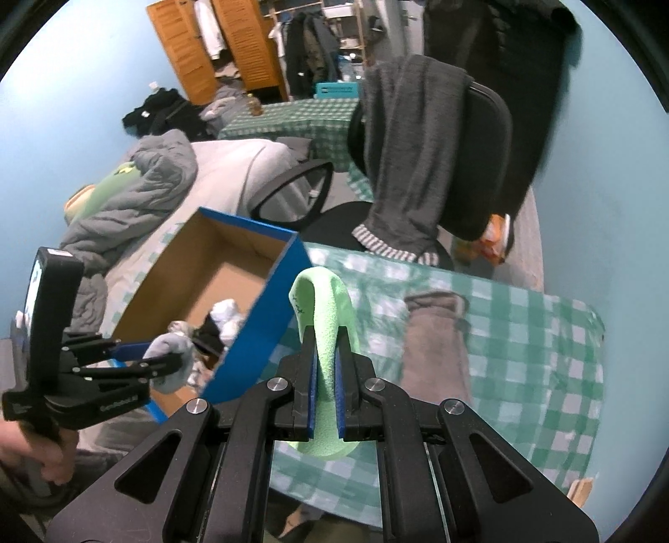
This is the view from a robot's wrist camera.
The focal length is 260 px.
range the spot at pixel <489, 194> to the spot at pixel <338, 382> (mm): 485
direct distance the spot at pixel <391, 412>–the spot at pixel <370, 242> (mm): 638
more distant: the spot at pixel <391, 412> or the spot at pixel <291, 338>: spot at pixel <291, 338>
